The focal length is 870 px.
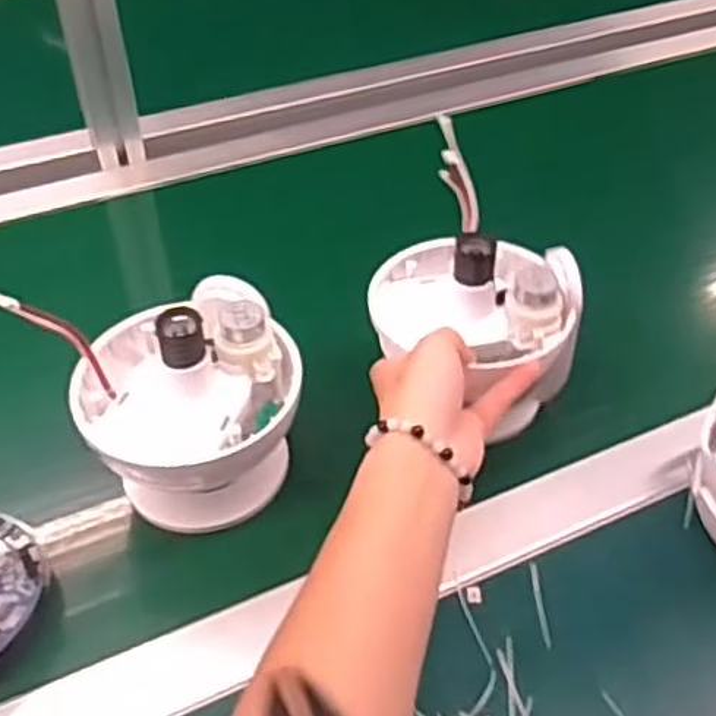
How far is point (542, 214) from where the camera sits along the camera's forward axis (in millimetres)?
943

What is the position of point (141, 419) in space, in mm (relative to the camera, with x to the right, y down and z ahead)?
(-111, 30, 455)

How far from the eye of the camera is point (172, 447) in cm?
44.2

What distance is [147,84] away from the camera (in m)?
1.935

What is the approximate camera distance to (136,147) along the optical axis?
75.7cm

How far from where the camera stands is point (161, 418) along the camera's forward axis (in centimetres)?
45.6

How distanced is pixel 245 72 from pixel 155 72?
0.201m

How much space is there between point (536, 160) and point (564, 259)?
0.465 m

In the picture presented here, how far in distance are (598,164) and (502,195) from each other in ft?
0.352

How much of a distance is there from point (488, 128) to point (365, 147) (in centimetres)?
18.3

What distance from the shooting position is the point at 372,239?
1095 millimetres

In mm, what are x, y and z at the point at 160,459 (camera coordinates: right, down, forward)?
(-97, 48, 436)

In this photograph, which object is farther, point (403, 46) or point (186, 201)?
point (403, 46)

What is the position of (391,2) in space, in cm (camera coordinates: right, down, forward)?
(7.6, -80.5, 190.4)

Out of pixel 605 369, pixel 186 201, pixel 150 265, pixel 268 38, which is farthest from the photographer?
pixel 268 38

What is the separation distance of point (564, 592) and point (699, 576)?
7.2cm

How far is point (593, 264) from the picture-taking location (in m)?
0.938

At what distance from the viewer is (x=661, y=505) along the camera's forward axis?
1.587ft

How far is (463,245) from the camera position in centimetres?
48.7

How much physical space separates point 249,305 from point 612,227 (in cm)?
56.8

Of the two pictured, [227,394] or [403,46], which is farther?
[403,46]

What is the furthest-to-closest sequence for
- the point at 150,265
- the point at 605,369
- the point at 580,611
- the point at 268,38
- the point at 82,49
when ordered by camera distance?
1. the point at 268,38
2. the point at 605,369
3. the point at 150,265
4. the point at 82,49
5. the point at 580,611

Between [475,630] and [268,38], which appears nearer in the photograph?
[475,630]
